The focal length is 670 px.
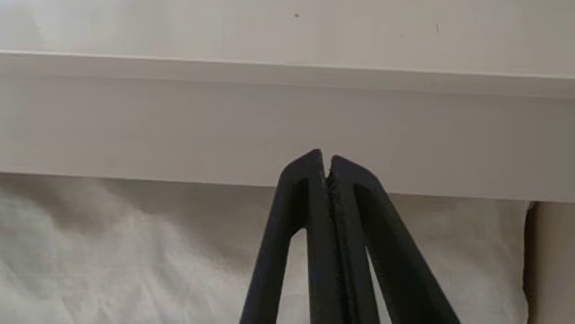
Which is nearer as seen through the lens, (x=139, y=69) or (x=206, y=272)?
(x=139, y=69)

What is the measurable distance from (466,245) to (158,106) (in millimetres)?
397

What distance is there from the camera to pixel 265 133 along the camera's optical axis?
0.43 metres

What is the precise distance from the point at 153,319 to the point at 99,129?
1.098 feet

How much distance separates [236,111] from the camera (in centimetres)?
41.6

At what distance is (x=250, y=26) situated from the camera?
0.42 metres

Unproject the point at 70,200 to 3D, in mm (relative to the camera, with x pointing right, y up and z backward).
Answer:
(-232, -41, -715)

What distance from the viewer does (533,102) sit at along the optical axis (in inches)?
15.74

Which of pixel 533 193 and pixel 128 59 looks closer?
pixel 128 59

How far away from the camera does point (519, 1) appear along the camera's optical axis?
1.484 ft

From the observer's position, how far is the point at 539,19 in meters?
0.44

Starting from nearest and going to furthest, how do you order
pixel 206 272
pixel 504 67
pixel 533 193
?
pixel 504 67
pixel 533 193
pixel 206 272

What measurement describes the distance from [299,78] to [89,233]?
388 mm

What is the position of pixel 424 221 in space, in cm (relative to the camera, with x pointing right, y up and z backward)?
(13.8, -6.0, -68.6)

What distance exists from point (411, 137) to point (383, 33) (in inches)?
2.57

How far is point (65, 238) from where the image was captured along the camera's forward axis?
704 millimetres

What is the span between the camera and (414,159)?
1.430 feet

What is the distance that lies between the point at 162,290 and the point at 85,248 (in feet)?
0.30

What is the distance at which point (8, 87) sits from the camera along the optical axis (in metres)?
0.41

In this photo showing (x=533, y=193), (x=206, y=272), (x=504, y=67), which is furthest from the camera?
(x=206, y=272)

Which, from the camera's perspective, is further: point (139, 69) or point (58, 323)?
point (58, 323)

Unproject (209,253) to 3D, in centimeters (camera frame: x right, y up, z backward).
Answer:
(-7.8, -9.1, -67.0)

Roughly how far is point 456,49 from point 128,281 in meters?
0.43
